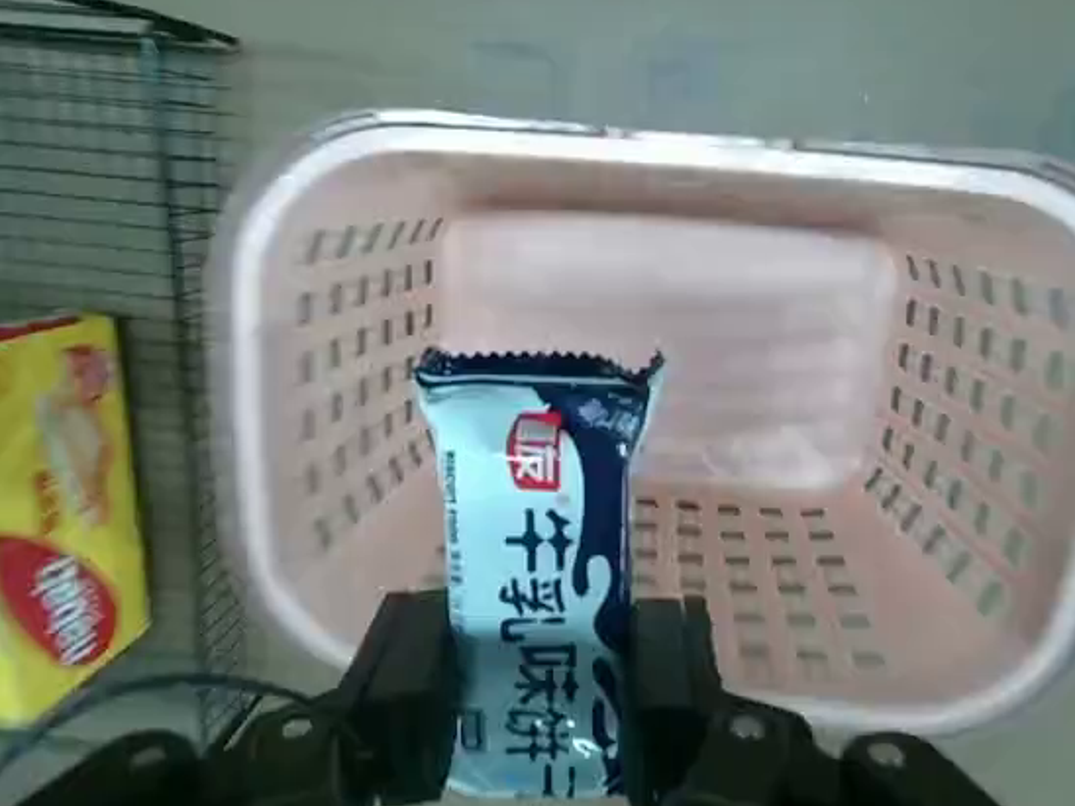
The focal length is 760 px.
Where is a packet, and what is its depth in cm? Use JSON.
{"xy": [538, 581], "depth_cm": 12.3}
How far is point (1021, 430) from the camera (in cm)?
27.7
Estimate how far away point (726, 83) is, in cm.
37.3
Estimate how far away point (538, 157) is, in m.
0.228
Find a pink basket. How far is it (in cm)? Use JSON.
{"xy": [1064, 444], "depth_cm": 25.2}
